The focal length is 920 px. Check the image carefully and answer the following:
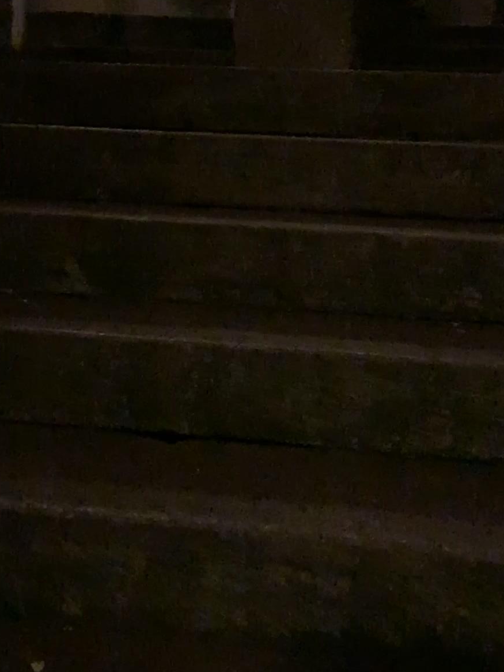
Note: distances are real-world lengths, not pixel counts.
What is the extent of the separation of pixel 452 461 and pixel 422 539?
26cm

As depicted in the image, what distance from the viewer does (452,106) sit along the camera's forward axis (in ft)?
7.34

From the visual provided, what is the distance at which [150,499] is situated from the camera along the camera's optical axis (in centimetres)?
130

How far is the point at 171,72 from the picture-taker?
8.27ft

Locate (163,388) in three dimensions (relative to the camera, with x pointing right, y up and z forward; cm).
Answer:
(-15, -9, 155)

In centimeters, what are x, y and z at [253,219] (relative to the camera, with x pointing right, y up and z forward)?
(0, 24, 192)

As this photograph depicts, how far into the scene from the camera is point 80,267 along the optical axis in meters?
1.87

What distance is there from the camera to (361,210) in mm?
1947

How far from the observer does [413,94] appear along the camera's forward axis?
2.30 meters

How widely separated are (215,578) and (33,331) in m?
0.58

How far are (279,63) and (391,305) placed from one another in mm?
2298

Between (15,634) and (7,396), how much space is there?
464 millimetres

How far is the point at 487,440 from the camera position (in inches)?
56.8

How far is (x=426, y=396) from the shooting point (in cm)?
146

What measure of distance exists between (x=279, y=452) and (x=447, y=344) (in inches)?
13.1

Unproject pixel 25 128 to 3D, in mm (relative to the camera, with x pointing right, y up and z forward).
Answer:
(-575, 526, 2341)

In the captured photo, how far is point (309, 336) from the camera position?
1.58m
